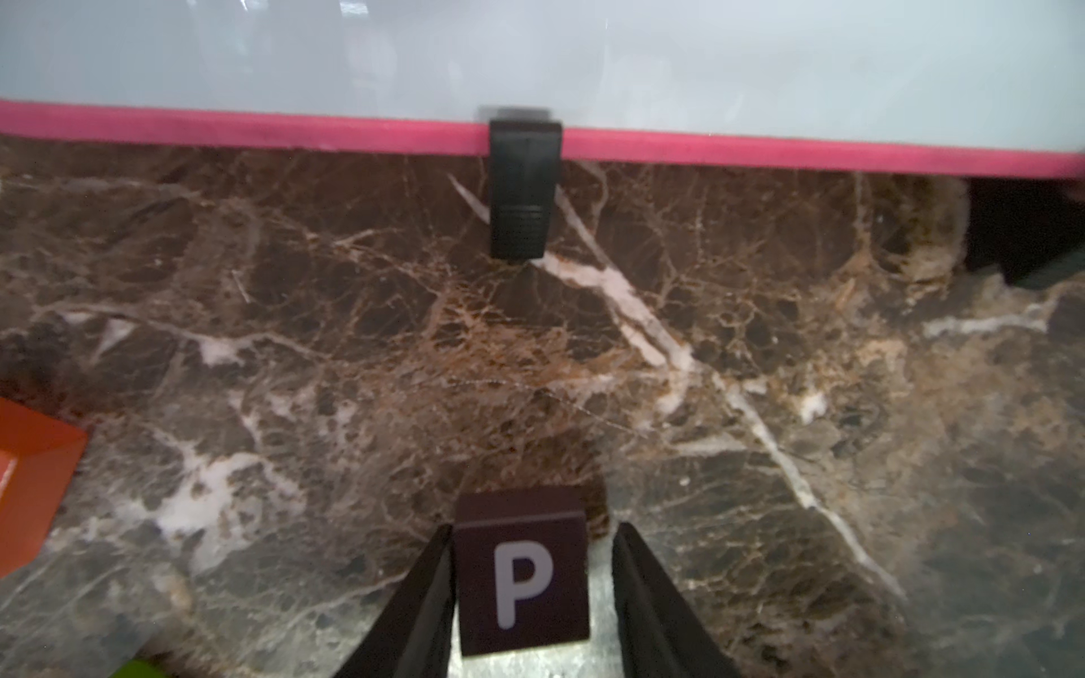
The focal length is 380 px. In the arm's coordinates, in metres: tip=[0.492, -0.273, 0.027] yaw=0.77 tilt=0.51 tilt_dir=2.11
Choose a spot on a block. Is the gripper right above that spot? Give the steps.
Block: at (517, 530)
Spot straight below the gripper: (533, 544)
Gap right in the image ≈ -0.006 m
Gap up in the image ≈ 0.008 m
Image right, in the arm's axes = (cos(yaw), sin(yaw)) = (cos(0.77), sin(0.77)) = (0.718, 0.696)
Image up, in the arm's axes = (-sin(yaw), cos(yaw)) = (-0.696, 0.718)
Move = gap right * image right + gap up * image up = -0.006 * (0.718, 0.696) + 0.008 * (-0.696, 0.718) = (-0.010, 0.002) m
Target = tip + move = (0.492, -0.273) + (-0.010, 0.002) = (0.482, -0.271) m
Distance to move = sqrt((-0.010)^2 + 0.002^2) = 0.010 m
Lined up (within 0.02 m)? 0.010 < 0.02, so yes
